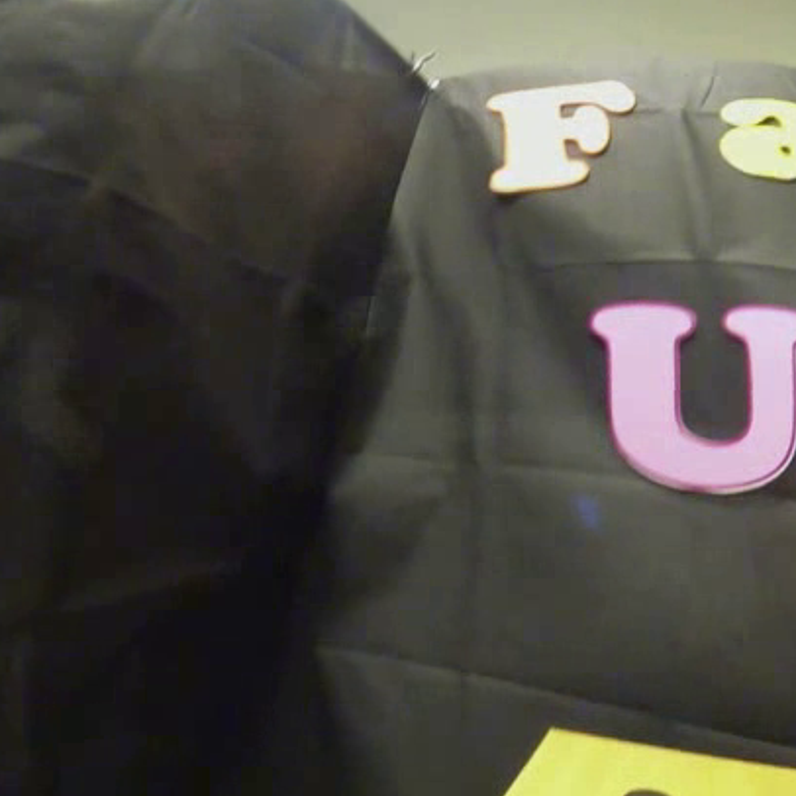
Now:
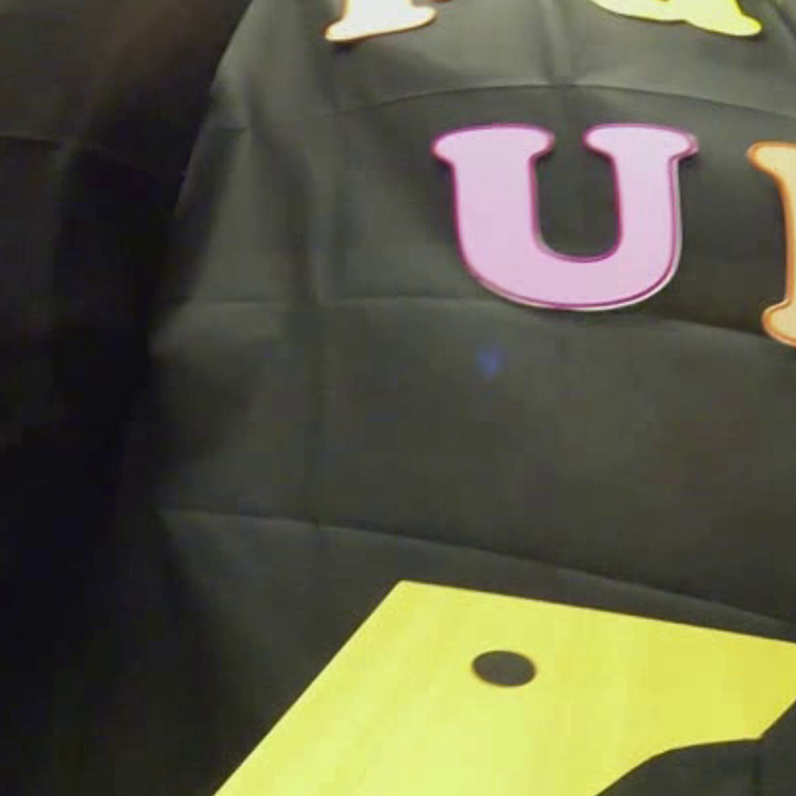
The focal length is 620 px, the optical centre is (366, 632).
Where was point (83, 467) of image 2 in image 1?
[270, 598]
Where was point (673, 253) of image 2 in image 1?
[793, 439]
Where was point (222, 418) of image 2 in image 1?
[387, 565]
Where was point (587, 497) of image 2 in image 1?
[706, 656]
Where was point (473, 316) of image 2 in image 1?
[618, 492]
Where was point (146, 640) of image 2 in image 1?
[291, 760]
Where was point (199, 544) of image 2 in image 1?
[349, 677]
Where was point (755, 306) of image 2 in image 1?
out of view
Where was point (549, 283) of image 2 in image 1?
[688, 465]
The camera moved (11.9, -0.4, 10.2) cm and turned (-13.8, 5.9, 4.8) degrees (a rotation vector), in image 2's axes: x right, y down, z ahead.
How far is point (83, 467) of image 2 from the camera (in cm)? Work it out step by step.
In image 1: (270, 598)
Lens distortion: too large to triangulate
Depth ≈ 68.1 cm
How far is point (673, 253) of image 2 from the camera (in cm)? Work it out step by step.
In image 1: (793, 439)
Lens distortion: too large to triangulate
Depth ≈ 49.8 cm
